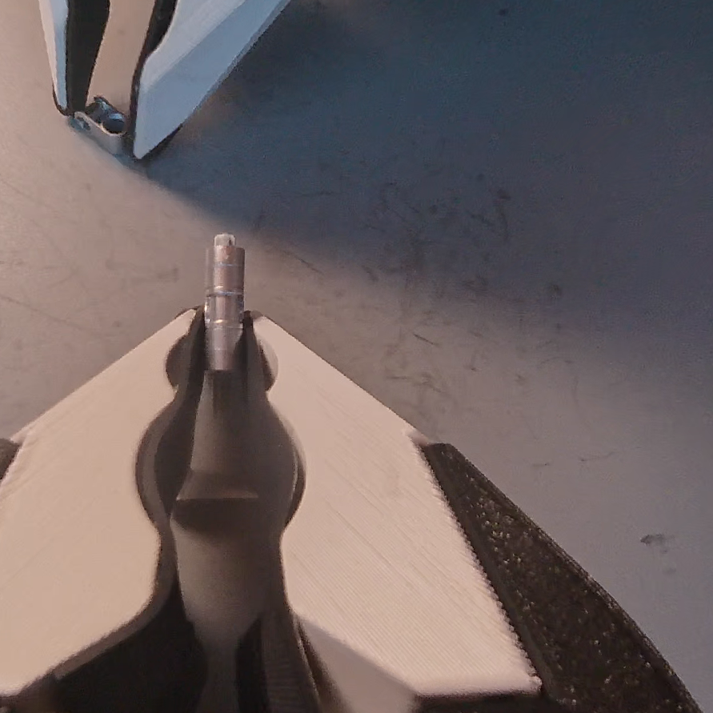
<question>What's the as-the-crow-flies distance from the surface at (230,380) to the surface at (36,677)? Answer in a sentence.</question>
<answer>A straight line from the surface at (230,380) to the surface at (36,677) would be 10 centimeters long.</answer>
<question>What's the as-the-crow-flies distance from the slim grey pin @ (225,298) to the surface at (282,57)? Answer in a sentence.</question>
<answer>A straight line from the slim grey pin @ (225,298) to the surface at (282,57) would be 10 centimeters long.</answer>
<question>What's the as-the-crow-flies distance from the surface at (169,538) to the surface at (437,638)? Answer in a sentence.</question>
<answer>A straight line from the surface at (169,538) to the surface at (437,638) would be 3 centimeters long.</answer>
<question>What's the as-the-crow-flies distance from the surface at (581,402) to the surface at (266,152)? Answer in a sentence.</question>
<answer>A straight line from the surface at (581,402) to the surface at (266,152) would be 11 centimeters long.</answer>
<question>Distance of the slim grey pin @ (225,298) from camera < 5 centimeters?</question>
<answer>no</answer>
